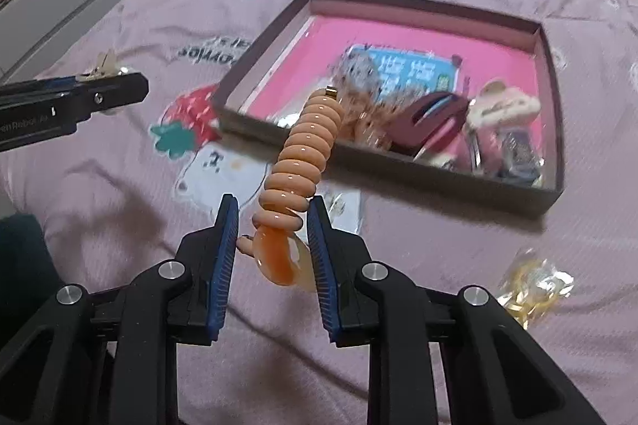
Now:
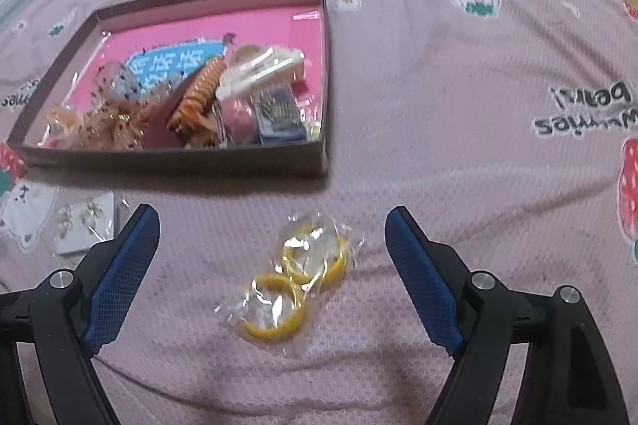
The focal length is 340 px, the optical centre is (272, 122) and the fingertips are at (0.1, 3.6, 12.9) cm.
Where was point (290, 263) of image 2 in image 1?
[521, 292]
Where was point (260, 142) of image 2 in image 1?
[503, 177]
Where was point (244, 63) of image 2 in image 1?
[491, 97]
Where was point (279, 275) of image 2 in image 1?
[511, 301]
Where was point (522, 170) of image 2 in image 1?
out of view
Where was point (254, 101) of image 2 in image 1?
[500, 137]
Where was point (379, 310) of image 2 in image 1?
[569, 341]
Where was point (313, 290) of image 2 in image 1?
[533, 317]
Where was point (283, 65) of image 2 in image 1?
[523, 109]
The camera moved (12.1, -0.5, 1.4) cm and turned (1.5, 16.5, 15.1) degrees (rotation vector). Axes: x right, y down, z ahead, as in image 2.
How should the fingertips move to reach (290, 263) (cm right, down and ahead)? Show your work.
In image 1: (521, 292)
Lens distortion: too large to triangulate
Depth by eye ~ 17.5 cm
Right of the camera ~ 1.0 cm
Down from the camera ~ 7.7 cm
Offset = (right, down, depth) - fingertips = (1.0, 7.7, 17.5) - (0.1, 3.6, 12.9) = (0.9, 4.1, 4.6) cm
Would closing now pinch that exact spot? no
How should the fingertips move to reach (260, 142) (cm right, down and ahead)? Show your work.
In image 1: (503, 177)
Lens distortion: too large to triangulate
Depth by eye ~ 23.5 cm
Right of the camera = (x - centre x) * depth / focal length = (260 - 272) * 23.5 / 340 = -0.8 cm
Down from the camera = (y - centre y) * depth / focal length = (142 - 122) * 23.5 / 340 = 1.4 cm
Offset = (right, down, depth) - fingertips = (-0.8, 1.4, 23.5) - (0.1, 3.6, 12.9) = (-0.9, -2.2, 10.6) cm
Would closing now pinch that exact spot? no
